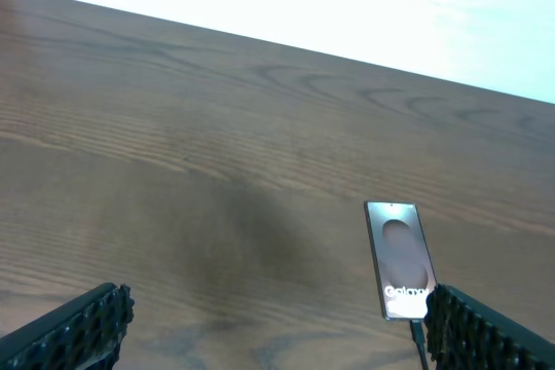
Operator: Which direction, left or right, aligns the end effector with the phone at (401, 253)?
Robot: right
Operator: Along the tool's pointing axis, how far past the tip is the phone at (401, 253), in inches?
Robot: roughly 11.4 inches
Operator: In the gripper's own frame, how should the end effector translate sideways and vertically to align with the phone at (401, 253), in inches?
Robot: 6.5 inches right and 8.1 inches down
